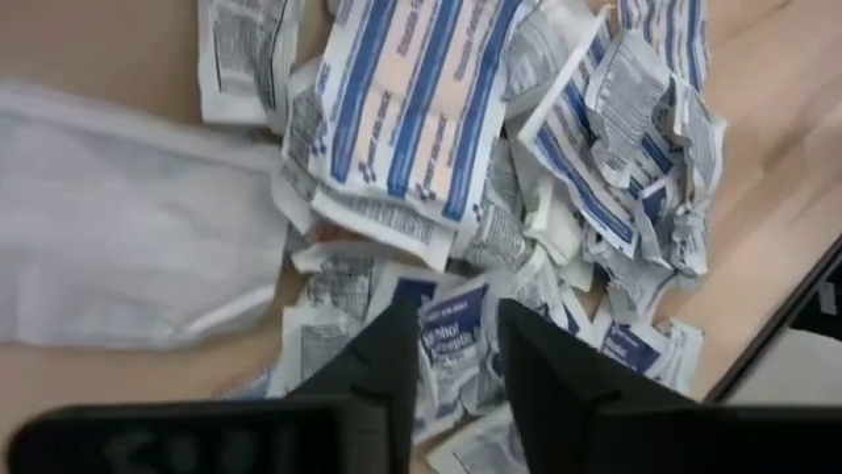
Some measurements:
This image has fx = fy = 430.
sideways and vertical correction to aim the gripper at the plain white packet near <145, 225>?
78 millimeters to the left, 24 millimeters up
